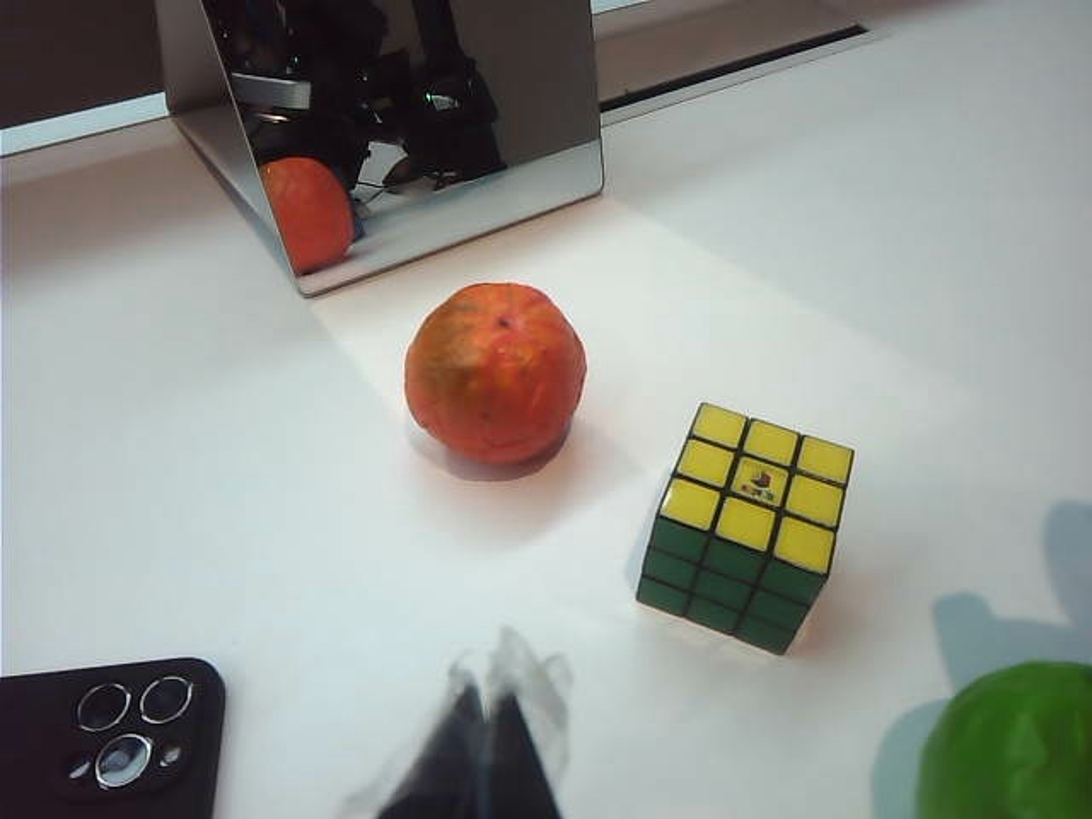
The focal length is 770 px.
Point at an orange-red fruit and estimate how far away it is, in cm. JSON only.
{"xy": [495, 374], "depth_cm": 28.9}
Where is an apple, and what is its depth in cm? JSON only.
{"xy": [1012, 749], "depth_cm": 22.8}
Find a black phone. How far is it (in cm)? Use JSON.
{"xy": [103, 732], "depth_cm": 24.6}
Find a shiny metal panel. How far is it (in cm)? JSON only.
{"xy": [512, 103], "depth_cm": 41.8}
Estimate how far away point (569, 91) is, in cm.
43.4
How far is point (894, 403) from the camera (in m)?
0.374
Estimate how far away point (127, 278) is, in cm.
40.3
